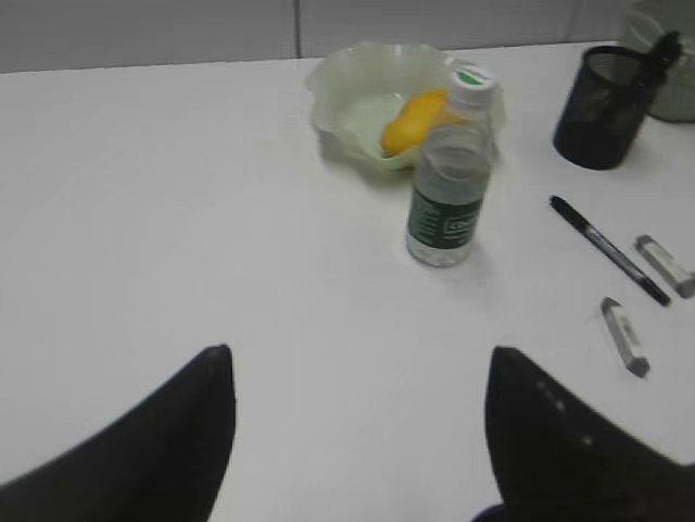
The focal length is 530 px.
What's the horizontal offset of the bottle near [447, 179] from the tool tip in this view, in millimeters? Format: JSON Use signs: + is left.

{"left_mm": -70}

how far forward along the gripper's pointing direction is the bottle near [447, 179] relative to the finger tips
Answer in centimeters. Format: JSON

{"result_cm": 28.8}

